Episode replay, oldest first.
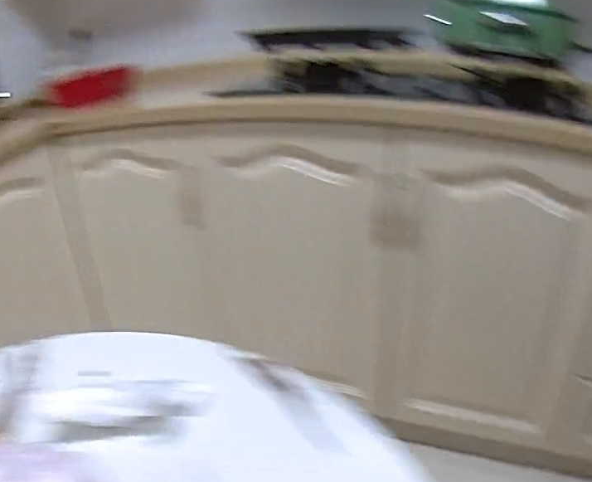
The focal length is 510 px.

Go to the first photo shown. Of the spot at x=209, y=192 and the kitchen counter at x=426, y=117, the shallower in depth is the kitchen counter at x=426, y=117.
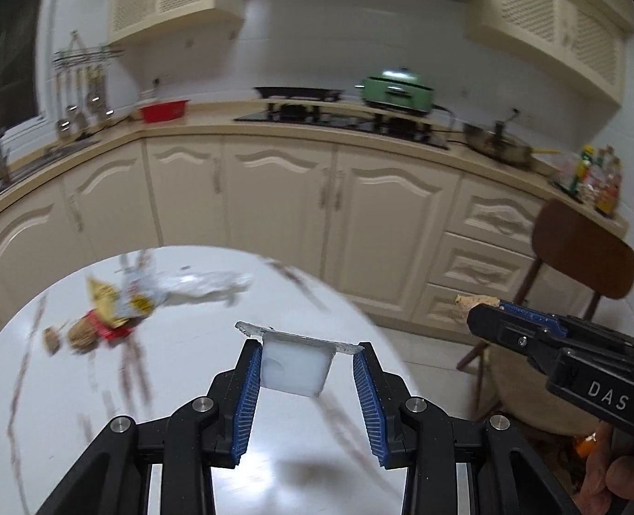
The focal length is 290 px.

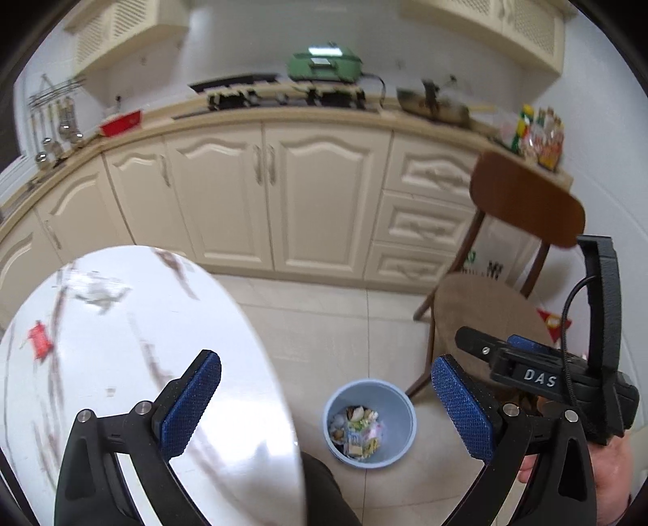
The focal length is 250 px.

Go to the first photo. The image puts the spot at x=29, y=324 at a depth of 117.1cm.
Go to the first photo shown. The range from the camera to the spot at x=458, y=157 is 91.4cm.
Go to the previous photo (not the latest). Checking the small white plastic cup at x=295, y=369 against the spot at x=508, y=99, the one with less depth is the small white plastic cup at x=295, y=369.
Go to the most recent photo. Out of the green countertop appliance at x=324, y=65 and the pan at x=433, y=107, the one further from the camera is the pan.
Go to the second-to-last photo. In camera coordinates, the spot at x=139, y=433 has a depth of 6.0cm.
